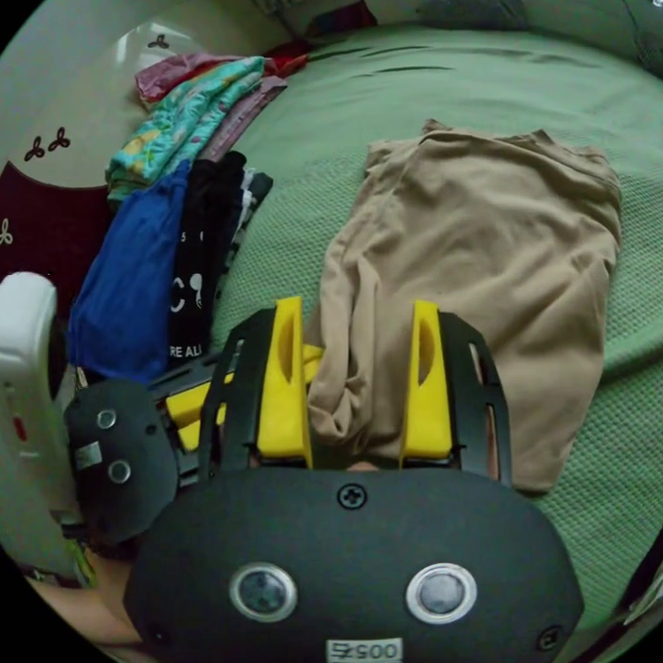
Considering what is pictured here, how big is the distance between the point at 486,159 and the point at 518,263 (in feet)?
0.40

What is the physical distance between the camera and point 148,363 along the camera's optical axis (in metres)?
0.27

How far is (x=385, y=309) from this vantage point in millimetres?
203

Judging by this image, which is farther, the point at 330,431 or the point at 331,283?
the point at 331,283

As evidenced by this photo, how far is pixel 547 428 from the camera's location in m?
0.13

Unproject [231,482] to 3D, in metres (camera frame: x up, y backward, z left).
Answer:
(-0.037, -0.052, 0.025)

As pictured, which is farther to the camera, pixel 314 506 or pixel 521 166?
pixel 521 166

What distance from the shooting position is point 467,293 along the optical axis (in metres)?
0.17

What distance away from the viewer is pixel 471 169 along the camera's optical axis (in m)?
0.18

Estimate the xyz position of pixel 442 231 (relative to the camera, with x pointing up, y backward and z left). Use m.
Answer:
(0.086, -0.187, -0.095)

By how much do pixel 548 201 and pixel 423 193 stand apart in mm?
127

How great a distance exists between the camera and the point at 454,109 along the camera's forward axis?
9.87 inches

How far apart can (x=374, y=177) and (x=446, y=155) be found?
87 millimetres

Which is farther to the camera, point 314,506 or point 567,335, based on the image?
point 567,335

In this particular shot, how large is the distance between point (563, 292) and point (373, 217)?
19.2 cm

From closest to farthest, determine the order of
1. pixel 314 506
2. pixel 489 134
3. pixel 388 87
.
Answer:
1. pixel 314 506
2. pixel 489 134
3. pixel 388 87

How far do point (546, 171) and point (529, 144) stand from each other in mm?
42

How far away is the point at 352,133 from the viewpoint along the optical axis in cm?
31.8

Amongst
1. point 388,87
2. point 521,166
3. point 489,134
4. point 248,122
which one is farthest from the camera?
point 248,122

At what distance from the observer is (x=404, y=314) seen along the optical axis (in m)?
0.19

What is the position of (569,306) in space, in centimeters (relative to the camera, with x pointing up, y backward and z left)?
(1.5, -13.0, -17.9)

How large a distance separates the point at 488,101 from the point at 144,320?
0.59 metres

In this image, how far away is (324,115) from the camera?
0.38 m
